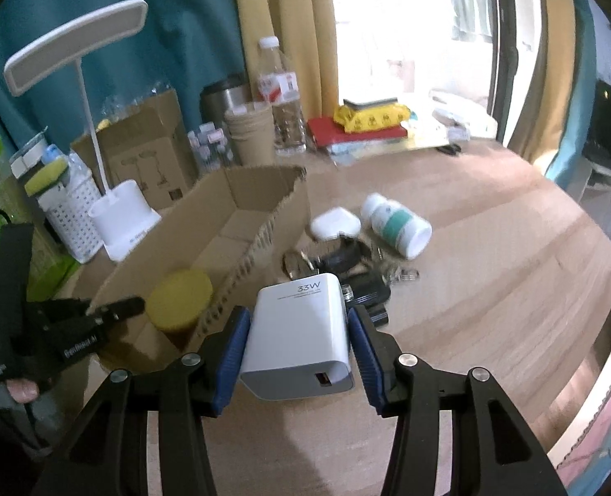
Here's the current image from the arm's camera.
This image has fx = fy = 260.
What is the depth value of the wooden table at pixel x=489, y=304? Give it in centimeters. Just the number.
20.0
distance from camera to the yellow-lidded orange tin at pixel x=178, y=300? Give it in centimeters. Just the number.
16.3
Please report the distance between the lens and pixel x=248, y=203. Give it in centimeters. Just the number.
32.4
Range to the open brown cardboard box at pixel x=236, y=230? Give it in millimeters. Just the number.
309
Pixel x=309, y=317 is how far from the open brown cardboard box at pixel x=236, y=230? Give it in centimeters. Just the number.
22.6
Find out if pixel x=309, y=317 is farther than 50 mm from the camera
yes
